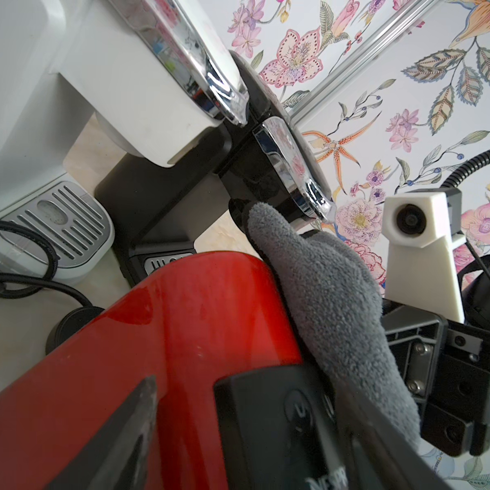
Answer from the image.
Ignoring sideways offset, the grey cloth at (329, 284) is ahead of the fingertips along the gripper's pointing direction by 3.0cm.
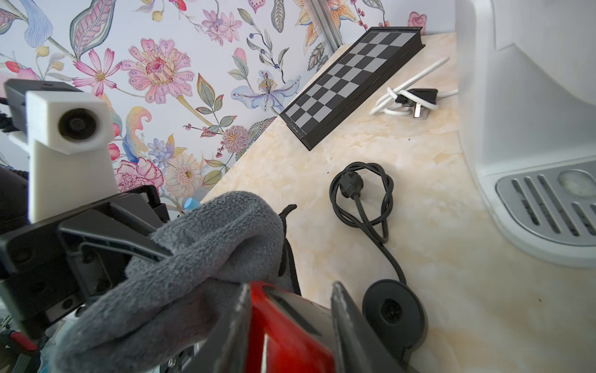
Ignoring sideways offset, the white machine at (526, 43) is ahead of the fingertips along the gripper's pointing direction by 10.1cm.
